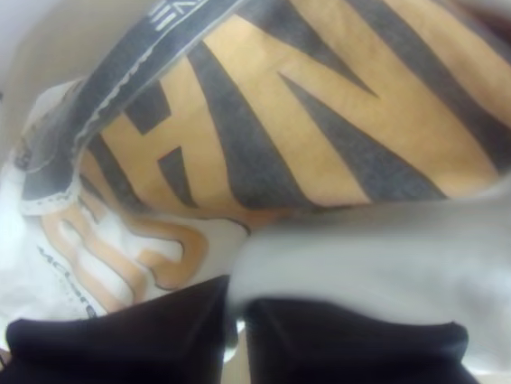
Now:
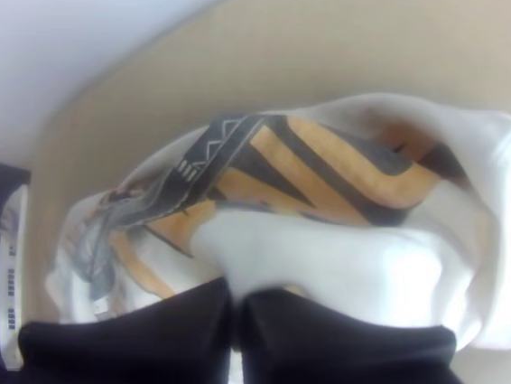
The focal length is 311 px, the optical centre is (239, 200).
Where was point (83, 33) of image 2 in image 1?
out of view
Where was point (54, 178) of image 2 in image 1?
[24, 85]
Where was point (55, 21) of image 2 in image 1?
out of view
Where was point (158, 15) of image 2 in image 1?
out of view
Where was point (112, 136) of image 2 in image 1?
[95, 24]
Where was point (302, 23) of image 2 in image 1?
out of view
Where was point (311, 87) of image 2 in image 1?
out of view
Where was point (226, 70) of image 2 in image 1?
out of view
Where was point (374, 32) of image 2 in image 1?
out of view
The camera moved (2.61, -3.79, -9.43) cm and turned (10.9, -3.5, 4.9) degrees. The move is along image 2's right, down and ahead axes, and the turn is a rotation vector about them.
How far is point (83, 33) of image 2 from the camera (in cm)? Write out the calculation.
Same point in image 1: out of view, so can't triangulate
Depth by eye: about 51.2 cm
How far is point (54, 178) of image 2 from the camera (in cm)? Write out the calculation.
Same point in image 1: (24, 85)
Lens distortion: too large to triangulate
Depth by eye: about 55.7 cm
